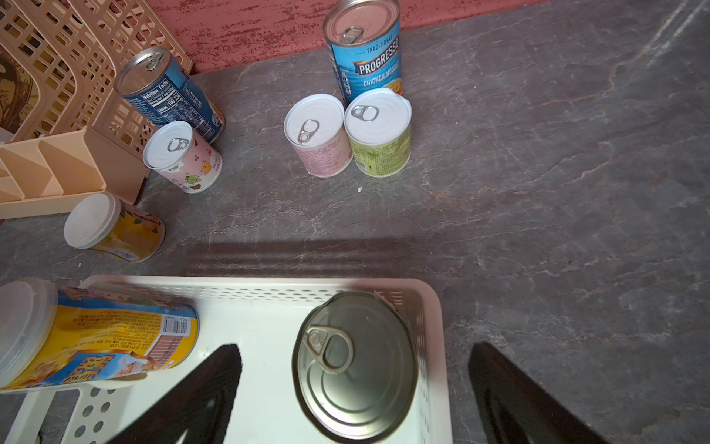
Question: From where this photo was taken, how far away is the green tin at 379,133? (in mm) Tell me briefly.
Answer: The green tin at 379,133 sits 268 mm from the camera.

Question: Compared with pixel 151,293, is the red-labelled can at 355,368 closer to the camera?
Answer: Yep

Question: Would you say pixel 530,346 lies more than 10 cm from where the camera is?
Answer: Yep

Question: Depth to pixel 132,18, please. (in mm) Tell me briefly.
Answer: The range from the camera to pixel 132,18 is 414 mm.

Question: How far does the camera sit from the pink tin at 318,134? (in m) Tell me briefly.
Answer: The depth of the pink tin at 318,134 is 0.29 m.

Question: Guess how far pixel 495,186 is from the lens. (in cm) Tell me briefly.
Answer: Pixel 495,186 appears at a camera distance of 28 cm.

